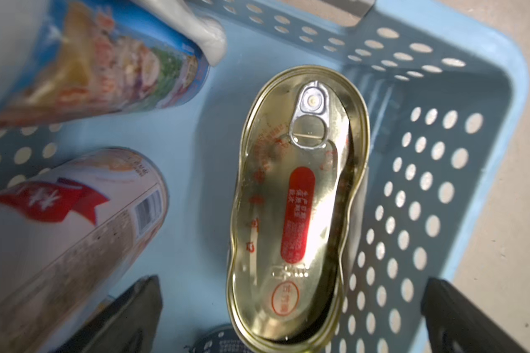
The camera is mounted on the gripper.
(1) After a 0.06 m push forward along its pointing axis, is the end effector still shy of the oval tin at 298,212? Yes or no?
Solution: No
